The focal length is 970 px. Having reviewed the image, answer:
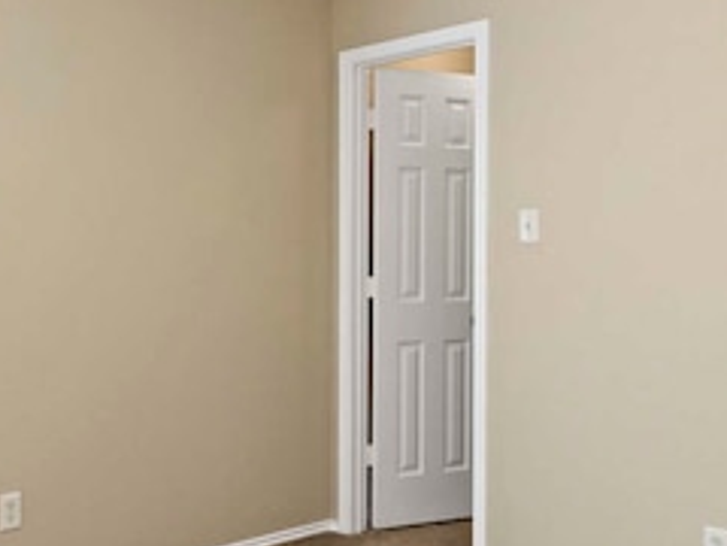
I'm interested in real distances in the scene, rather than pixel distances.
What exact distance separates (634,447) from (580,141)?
103 centimetres

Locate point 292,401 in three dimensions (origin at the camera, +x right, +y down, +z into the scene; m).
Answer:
(-0.32, 0.55, 4.14)

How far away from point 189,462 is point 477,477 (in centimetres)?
108

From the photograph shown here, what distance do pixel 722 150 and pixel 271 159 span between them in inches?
65.2

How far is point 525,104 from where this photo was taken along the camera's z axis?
11.9ft

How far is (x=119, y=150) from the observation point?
3434mm

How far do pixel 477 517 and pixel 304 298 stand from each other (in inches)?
44.0

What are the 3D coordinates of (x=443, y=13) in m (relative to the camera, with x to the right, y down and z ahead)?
(0.28, -0.99, 3.86)

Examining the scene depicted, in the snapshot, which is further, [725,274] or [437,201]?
[437,201]

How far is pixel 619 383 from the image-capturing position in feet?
11.3

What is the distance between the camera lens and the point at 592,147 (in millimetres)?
3481

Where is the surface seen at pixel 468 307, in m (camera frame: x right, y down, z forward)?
(0.45, 0.16, 4.66)

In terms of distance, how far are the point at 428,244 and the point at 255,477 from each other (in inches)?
51.3

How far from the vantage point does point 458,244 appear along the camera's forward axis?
15.2ft

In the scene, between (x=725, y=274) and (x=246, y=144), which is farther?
(x=246, y=144)

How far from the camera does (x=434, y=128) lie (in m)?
4.49

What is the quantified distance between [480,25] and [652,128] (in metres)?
0.77

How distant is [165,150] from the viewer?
359cm

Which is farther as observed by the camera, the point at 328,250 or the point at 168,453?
the point at 328,250

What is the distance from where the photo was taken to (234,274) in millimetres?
3875

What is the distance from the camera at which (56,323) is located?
127 inches
